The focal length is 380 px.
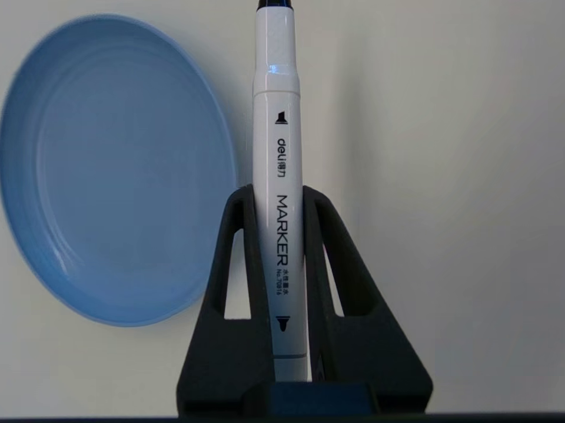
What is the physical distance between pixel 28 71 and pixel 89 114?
0.168ft

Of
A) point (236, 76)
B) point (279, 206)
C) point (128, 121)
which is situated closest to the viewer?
point (279, 206)

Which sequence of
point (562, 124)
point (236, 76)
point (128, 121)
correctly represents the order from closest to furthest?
point (562, 124) < point (236, 76) < point (128, 121)

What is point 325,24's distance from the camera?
8.28 inches

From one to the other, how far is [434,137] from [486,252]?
6.4cm

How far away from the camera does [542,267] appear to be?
0.19m

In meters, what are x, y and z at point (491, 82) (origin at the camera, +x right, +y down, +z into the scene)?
(0.098, -0.061, 0.187)

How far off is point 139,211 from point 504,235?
22.4 centimetres

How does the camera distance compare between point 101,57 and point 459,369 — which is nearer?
point 459,369

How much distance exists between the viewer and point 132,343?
0.30 m

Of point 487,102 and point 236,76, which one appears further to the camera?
point 236,76

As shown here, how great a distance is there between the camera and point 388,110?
0.20 meters

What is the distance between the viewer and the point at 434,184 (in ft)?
0.66

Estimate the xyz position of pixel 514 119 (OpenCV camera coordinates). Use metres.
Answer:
(0.108, -0.043, 0.186)

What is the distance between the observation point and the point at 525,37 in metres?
0.18

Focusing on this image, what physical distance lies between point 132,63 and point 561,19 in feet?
0.76

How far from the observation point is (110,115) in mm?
261

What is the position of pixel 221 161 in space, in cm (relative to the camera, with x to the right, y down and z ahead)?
(-3.9, -3.1, 23.5)

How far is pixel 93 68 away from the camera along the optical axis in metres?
0.26

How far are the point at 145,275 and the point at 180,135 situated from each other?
0.10 metres

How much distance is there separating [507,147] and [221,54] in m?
0.17

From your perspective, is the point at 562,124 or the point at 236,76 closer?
the point at 562,124

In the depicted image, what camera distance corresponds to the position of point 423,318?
8.39 inches
